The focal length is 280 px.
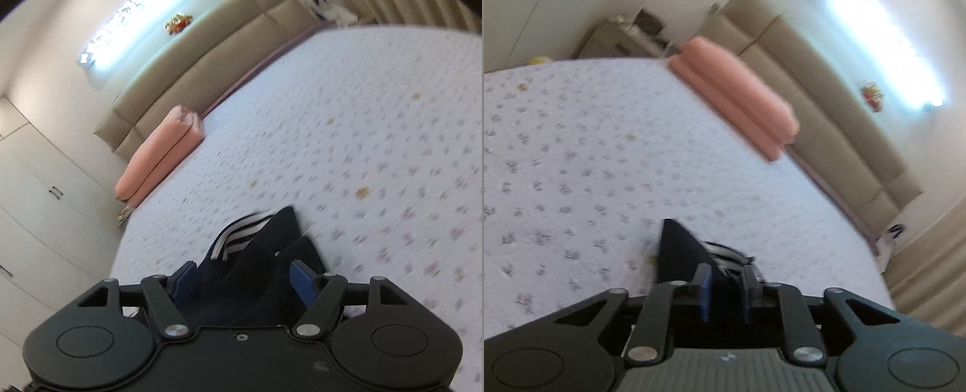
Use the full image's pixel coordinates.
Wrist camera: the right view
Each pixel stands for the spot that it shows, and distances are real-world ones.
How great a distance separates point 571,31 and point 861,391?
5.960 feet

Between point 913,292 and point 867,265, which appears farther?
point 913,292

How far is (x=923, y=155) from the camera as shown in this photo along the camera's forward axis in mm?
1795

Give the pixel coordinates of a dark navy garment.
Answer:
[678, 253]

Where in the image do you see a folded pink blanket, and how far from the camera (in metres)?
(739, 101), 1.041 metres

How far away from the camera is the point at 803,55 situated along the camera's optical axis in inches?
57.14

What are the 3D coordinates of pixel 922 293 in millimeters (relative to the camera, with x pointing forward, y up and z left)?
(1628, -709, -1458)

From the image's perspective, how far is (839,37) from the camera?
1.536 meters

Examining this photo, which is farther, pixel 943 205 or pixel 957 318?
pixel 943 205

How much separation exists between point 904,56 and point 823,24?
24.47 inches

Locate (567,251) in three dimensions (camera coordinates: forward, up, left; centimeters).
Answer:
(25.0, -5.5, 15.8)

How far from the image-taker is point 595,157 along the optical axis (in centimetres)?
36.6

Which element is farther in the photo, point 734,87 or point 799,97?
point 799,97

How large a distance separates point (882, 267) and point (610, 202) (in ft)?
7.543

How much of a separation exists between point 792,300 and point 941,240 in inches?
96.29

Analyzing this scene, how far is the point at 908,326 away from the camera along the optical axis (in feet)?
0.201

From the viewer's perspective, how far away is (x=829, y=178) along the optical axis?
1690 mm

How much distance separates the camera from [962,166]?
172.6 cm

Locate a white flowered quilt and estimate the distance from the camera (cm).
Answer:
(557,162), 30.4 cm

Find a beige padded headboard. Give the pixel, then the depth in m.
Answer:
[833,116], 1.617 m

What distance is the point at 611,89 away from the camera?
0.545m
